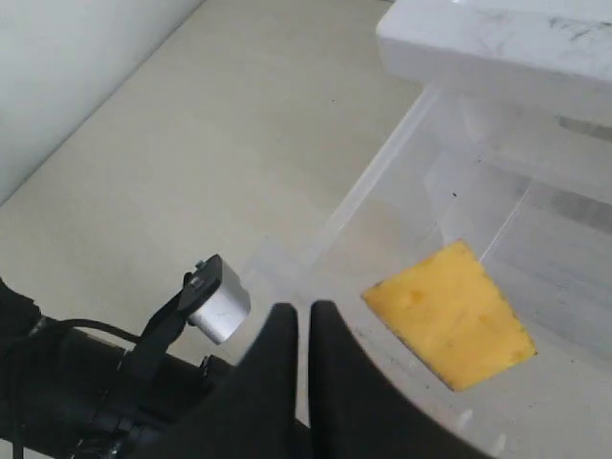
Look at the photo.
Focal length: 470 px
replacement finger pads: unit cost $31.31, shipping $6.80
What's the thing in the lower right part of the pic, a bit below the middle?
a yellow sponge, roughly square
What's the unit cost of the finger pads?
The finger pads cost $31.31 per unit.
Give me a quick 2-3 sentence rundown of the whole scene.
A yellow sponge-like square lies in an open, pale drawer or bin on the right side of the view. Black gripper parts, one with a silver cylindrical piece, come in from the bottom and left. Beyond them is a plain beige surface with a pale panel or wall in the upper left corner.
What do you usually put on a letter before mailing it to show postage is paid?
a stamp
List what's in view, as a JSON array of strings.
["yellow sponge", "open pale drawer or bin", "white slab with grey marks", "black gripper parts", "silver cylindrical piece", "black cable", "beige surface", "pale panel or wall"]
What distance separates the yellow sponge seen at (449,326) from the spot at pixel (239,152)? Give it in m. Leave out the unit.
0.399
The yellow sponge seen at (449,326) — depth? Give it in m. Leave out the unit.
0.150
